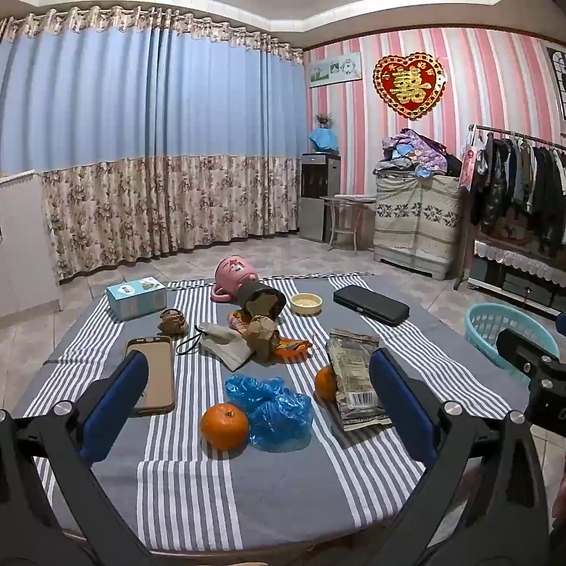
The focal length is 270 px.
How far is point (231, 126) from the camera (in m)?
2.501
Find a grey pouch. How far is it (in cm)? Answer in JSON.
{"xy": [224, 343], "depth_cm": 38.4}
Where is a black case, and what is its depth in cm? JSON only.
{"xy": [370, 304], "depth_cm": 49.1}
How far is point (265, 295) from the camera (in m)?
0.462
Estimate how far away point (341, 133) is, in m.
2.761
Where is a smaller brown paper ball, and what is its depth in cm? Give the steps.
Position in the image: (172, 322)
Edges: (173, 308), (173, 337)
Span in pixels = 337 - 308 = 29 px
Real span ≈ 4.7 cm
Depth = focal length * real span / span in pixels = 270 * 4.7 / 29 = 43.8 cm
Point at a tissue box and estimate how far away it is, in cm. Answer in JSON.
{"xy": [138, 297], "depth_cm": 47.4}
